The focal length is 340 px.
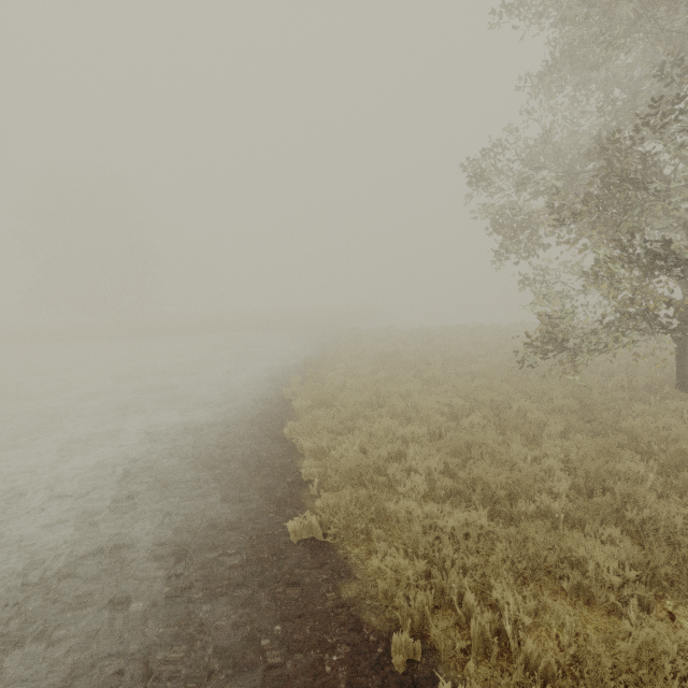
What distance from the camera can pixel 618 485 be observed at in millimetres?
4996

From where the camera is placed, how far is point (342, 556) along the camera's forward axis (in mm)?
4414

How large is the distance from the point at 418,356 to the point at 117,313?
3164 centimetres

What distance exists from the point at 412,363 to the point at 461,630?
31.2ft

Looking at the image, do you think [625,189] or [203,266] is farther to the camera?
[203,266]

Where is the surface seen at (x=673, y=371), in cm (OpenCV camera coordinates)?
(965, 80, 1007)

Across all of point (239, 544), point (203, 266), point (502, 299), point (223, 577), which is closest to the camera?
point (223, 577)

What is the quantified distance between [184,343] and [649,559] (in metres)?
26.7

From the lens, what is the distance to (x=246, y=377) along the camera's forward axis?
14.1 meters

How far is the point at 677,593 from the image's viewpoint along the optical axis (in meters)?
3.58

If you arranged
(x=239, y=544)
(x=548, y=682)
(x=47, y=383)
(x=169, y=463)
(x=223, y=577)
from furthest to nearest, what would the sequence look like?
(x=47, y=383) > (x=169, y=463) > (x=239, y=544) > (x=223, y=577) > (x=548, y=682)

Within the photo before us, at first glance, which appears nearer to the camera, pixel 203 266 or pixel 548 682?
pixel 548 682

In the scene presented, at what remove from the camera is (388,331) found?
2295cm

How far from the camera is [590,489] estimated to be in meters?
5.32

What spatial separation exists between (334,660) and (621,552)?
3.32 m

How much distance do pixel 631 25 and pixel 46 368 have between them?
2633 cm

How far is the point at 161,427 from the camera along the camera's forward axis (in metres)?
9.22

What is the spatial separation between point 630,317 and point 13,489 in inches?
511

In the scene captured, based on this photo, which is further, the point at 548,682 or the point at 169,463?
the point at 169,463

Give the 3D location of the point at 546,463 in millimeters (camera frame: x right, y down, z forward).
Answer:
(3376, 1997, 5730)

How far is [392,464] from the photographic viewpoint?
6070 millimetres

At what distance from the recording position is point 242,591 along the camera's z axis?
3986mm

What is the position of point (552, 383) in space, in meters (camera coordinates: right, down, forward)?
(5.56, 1.05, 9.20)
